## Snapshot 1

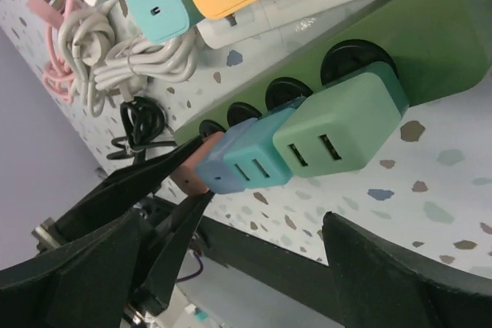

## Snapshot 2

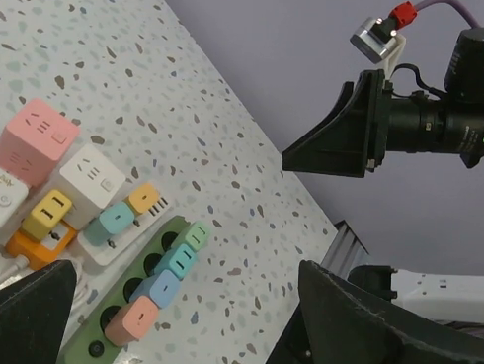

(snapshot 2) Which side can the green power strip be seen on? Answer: left
